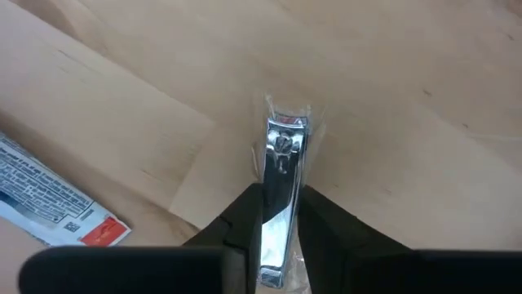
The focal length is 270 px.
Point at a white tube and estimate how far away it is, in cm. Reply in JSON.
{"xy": [49, 196], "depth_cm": 10.6}
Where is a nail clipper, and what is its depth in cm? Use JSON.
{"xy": [280, 196], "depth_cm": 10.2}
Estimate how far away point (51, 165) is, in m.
0.110
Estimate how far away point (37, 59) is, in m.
0.097
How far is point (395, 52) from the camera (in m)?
0.091
